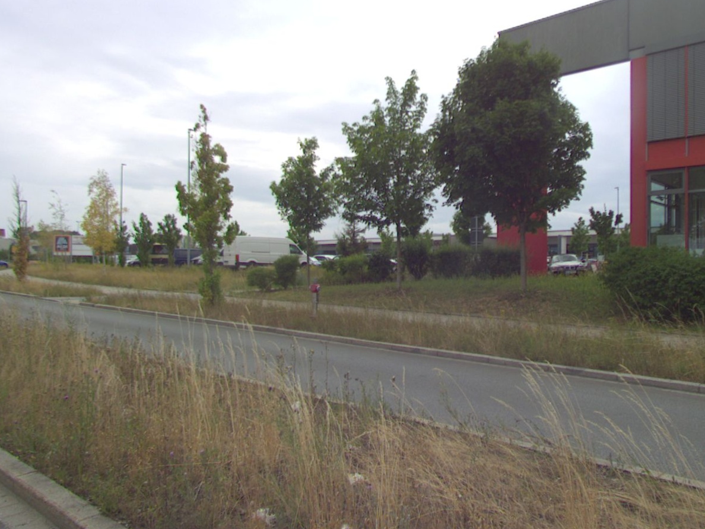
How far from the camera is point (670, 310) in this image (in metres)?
14.2

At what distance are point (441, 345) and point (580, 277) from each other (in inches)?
472

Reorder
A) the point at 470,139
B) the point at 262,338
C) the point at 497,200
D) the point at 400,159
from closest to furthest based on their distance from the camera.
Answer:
the point at 262,338
the point at 470,139
the point at 497,200
the point at 400,159

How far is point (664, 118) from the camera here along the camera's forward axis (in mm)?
21851

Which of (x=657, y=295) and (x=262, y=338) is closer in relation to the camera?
(x=262, y=338)

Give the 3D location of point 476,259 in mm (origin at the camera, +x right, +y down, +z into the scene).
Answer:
(5489, -233, 25710)

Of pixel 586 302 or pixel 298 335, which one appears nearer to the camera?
pixel 298 335

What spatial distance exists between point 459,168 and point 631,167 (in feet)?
27.1

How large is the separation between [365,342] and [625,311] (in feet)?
26.4

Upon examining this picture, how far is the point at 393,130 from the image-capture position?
73.2ft

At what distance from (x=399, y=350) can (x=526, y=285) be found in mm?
8792

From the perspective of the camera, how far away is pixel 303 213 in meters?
26.5

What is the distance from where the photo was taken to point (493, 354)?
33.2 feet

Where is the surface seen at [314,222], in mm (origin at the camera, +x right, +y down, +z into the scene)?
(-1611, -1761, 25426)

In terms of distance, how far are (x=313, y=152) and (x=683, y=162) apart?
1494 cm

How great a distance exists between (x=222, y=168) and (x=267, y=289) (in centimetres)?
912

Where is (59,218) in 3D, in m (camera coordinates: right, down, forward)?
(-24.65, -3.83, 51.83)

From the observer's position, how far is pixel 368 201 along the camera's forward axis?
2171 centimetres

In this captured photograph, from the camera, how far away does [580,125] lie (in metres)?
18.4

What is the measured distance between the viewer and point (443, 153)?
1813 centimetres

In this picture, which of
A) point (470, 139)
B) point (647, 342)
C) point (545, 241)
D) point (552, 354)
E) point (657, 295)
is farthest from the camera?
point (545, 241)

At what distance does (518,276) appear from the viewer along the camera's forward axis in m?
21.6

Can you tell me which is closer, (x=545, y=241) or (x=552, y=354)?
(x=552, y=354)
